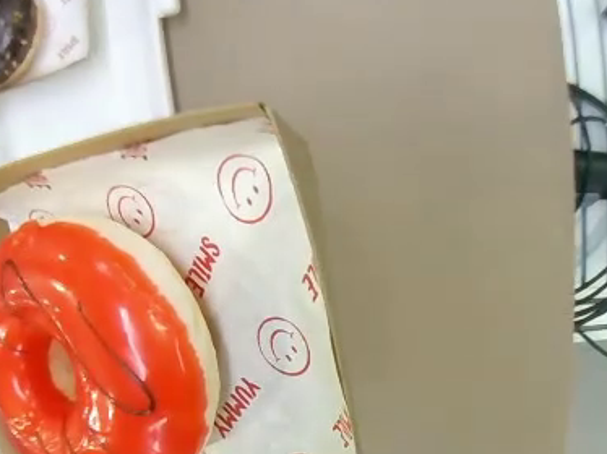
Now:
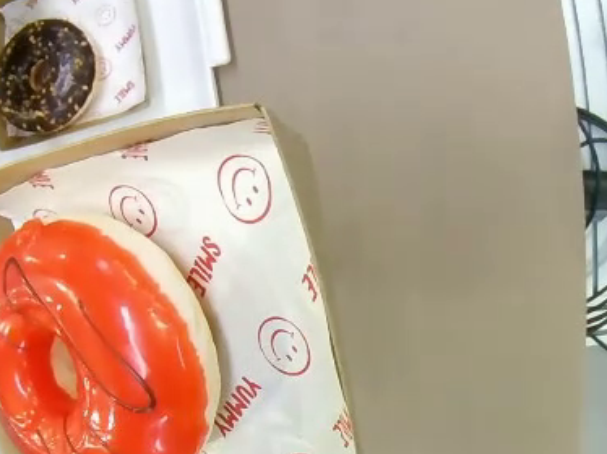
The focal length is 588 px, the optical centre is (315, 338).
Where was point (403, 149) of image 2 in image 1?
[369, 113]
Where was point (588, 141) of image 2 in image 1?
[579, 119]
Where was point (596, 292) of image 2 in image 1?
[584, 283]
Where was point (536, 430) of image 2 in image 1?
[514, 432]
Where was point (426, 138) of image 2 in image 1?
[395, 101]
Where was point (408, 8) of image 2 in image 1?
out of view
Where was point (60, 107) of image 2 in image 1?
out of view
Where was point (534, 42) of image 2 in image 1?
out of view
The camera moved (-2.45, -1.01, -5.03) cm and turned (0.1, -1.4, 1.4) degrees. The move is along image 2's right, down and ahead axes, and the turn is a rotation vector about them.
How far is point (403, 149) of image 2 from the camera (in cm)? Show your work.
In image 1: (369, 113)
Lens distortion: too large to triangulate
Depth ≈ 42.5 cm
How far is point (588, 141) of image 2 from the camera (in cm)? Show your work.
In image 1: (579, 119)
Lens distortion: too large to triangulate
Depth ≈ 52.1 cm
